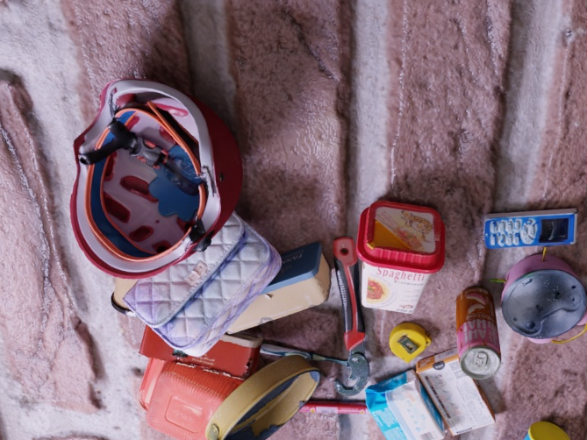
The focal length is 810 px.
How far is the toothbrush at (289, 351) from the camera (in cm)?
125.5
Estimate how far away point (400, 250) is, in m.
1.035
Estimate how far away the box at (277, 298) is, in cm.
114.0
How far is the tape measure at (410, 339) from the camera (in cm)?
121.8
